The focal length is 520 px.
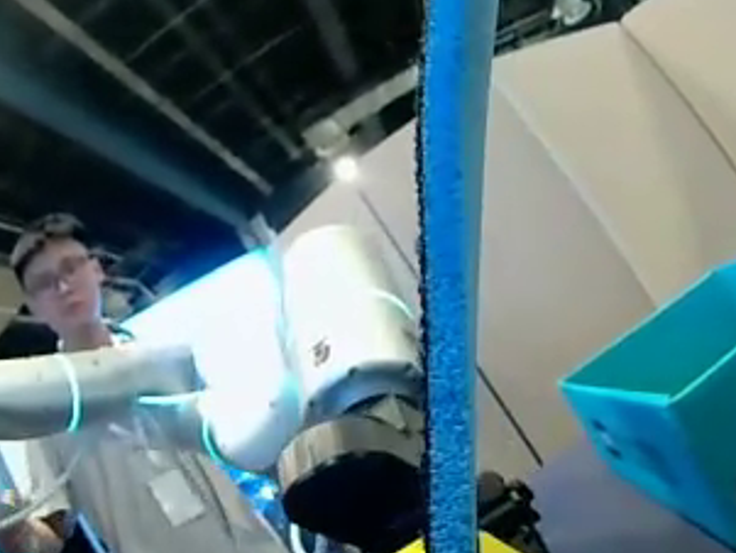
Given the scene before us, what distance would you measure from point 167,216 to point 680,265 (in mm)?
6069

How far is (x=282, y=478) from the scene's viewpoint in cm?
23.4

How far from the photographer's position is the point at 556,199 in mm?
1744

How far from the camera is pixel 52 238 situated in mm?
935

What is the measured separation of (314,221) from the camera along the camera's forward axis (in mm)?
2146

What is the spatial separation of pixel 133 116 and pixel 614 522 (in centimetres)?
586.2

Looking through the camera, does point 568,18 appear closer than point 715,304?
No

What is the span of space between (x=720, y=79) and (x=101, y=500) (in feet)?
8.249

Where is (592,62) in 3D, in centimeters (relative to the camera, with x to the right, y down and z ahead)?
(88.0, -92.1, 186.5)

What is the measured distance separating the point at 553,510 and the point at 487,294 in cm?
128.0

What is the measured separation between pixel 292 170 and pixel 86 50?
3.334 meters

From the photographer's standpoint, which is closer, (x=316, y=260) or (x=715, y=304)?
(x=316, y=260)

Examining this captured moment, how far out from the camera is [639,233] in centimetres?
166.1

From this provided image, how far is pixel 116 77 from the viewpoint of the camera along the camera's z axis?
4560 millimetres

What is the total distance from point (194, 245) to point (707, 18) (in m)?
6.214

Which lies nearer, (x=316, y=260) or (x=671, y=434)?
(x=671, y=434)

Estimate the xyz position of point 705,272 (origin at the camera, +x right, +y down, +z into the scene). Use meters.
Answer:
(1.244, -0.049, 1.628)

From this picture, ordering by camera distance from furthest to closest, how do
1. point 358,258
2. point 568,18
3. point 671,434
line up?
point 568,18
point 358,258
point 671,434

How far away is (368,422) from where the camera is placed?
0.784ft

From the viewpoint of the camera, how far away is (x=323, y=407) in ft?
1.027

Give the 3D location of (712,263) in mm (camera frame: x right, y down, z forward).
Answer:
(1289, -89, 1640)

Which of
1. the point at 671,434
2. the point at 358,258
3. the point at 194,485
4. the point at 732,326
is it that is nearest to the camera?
the point at 671,434

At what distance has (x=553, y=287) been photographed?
174.2 centimetres
